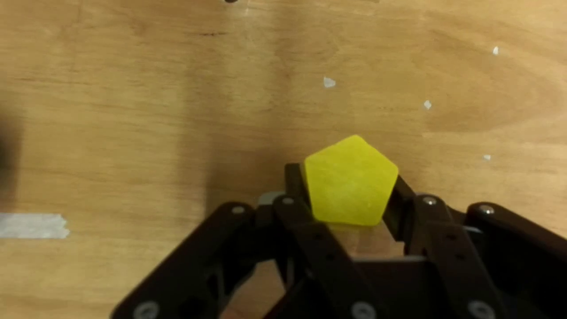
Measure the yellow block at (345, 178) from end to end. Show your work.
Physical size ≈ 3.9 cm
Edge pixels: (305, 175), (394, 183)
Size in the image = √((394 - 305)² + (183 - 175)²) = 89 px
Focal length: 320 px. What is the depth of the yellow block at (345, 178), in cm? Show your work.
Depth = focal length · physical size / size in the image = 320 · 3.9 / 89 = 14.0 cm
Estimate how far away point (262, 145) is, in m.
0.197
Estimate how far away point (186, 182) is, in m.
0.192
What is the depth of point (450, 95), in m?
0.210
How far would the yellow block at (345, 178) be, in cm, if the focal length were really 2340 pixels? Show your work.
Depth = focal length · physical size / size in the image = 2340 · 3.9 / 89 = 102.5 cm
